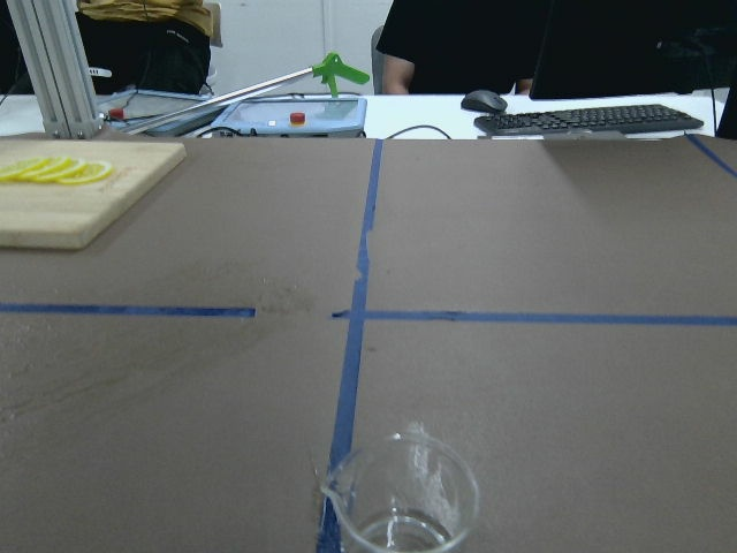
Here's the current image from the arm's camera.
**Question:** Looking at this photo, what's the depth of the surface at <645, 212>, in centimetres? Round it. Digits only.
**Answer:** 50

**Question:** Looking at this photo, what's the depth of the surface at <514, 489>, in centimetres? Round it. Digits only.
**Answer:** 25

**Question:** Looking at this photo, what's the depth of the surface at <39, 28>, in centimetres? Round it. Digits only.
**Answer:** 62

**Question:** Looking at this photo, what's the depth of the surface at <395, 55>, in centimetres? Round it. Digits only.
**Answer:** 154

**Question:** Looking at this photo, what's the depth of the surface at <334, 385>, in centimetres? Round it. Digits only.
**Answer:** 31

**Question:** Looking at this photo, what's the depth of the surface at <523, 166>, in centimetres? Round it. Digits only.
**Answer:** 61

